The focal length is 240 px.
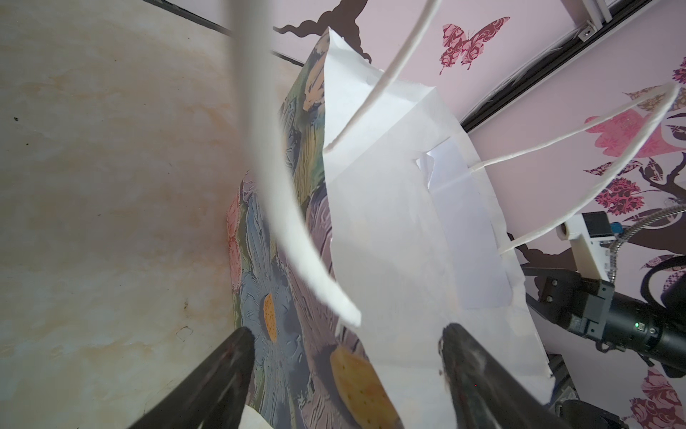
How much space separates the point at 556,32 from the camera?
2.166ft

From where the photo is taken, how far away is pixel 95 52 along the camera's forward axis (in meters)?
0.32

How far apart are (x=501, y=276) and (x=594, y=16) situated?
2.646 ft

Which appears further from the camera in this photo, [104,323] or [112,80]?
[112,80]

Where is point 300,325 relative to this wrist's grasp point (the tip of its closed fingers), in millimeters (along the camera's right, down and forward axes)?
(-23, 7, 28)

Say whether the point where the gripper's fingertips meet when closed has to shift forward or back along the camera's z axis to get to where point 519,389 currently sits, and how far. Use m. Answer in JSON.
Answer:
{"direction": "back", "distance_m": 0.031}

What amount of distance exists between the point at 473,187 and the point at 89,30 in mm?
516

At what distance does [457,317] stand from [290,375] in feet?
0.43

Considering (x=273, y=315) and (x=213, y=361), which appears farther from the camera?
(x=273, y=315)

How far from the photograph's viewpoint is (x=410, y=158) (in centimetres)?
22.6

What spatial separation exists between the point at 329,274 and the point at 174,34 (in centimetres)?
50.4

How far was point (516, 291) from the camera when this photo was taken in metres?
0.17

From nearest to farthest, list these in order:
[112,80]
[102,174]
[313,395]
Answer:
[313,395], [102,174], [112,80]

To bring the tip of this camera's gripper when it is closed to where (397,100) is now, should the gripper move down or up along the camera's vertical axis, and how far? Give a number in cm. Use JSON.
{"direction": "up", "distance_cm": 12.9}

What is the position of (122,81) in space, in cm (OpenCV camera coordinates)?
(-30.4, -15.5, 32.2)

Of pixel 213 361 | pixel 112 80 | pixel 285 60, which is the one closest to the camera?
pixel 213 361

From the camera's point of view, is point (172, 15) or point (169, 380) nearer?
point (169, 380)

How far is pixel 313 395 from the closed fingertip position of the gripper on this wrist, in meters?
0.04

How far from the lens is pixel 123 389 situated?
0.726ft

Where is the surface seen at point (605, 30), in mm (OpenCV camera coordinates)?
(671, -423, 620)

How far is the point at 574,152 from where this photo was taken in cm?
66.9

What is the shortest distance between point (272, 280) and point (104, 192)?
24.1 centimetres

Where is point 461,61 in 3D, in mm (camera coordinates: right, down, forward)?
(332, -386, 694)

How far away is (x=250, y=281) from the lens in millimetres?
249

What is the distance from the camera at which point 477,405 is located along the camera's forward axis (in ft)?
0.24

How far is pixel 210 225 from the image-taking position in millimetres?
314

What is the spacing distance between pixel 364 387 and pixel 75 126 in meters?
0.40
